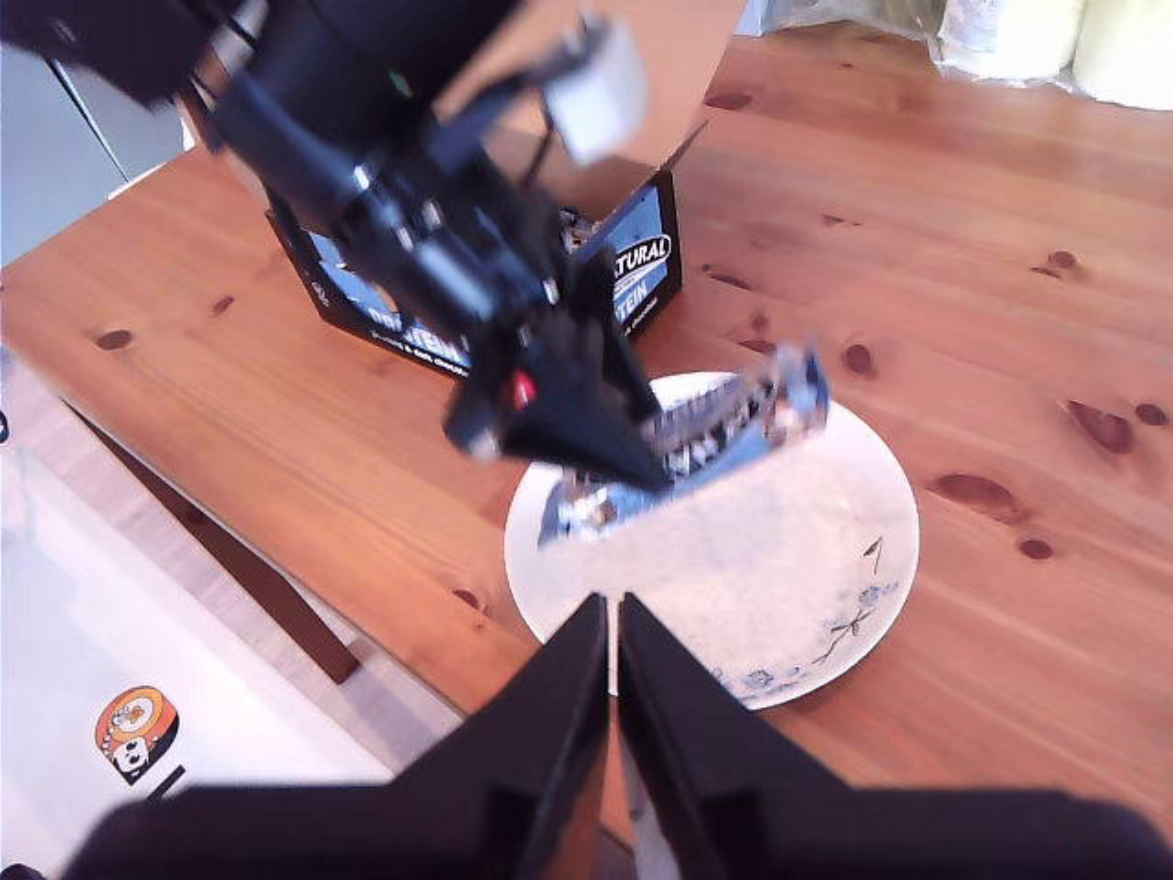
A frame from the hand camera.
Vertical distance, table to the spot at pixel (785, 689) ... 26 mm.
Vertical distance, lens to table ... 367 mm.
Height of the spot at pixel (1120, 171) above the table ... 0 mm.
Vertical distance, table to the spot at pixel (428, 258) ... 211 mm.
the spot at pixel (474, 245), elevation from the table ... 210 mm.
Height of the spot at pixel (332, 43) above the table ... 275 mm.
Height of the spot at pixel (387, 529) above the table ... 0 mm.
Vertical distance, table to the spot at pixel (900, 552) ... 31 mm.
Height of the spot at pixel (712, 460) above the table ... 117 mm.
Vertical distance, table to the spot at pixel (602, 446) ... 143 mm.
